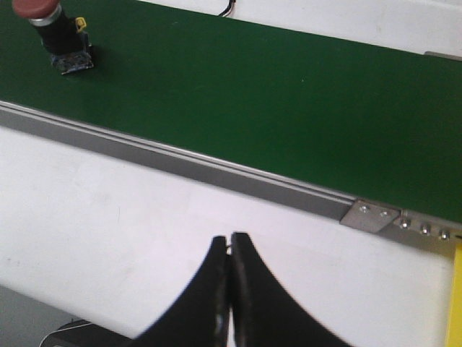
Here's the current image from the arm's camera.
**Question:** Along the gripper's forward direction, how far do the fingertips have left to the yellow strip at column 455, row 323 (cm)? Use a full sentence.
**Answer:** Counting only the direction the gripper points, the yellow strip at column 455, row 323 is ahead of the jaw tips by 11.7 cm.

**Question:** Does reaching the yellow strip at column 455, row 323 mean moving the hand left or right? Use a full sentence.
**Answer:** The yellow strip at column 455, row 323 is positioned to the gripper's right.

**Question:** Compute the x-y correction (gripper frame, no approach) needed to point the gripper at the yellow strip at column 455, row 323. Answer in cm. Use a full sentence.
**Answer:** Move the gripper 16.9 cm to the right and 13.8 cm down.

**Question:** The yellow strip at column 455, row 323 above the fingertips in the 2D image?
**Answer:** No.

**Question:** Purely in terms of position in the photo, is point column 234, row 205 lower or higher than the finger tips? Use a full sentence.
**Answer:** In the photo, point column 234, row 205 appears higher than the finger tips.

